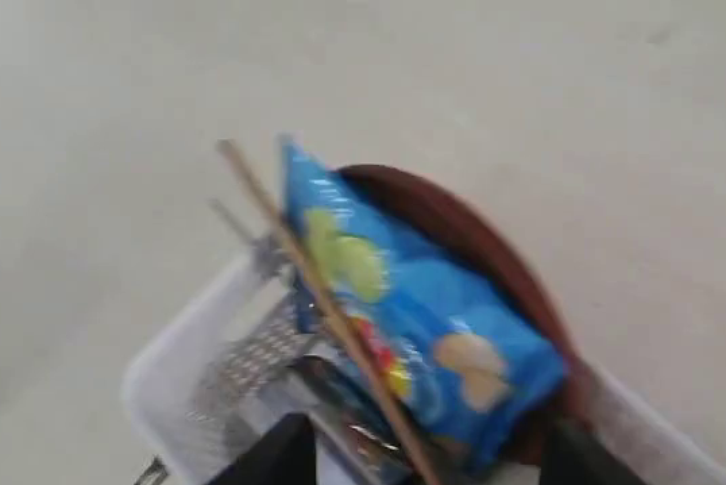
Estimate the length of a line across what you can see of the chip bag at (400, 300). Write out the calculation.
Actual size ≈ 12.7 cm
Edge pixels: (286, 185), (517, 417)
Size in the image = sqrt((517 - 286)^2 + (417 - 185)^2) = 327 px
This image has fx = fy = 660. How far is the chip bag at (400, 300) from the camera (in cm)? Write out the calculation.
Depth = focal length * actual size / size in the image = 660 * 12.7 / 327 = 25.6 cm
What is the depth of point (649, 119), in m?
0.373
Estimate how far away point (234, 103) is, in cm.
44.4
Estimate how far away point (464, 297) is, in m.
0.235
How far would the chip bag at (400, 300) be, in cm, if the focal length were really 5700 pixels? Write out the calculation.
Depth = focal length * actual size / size in the image = 5700 * 12.7 / 327 = 221.4 cm
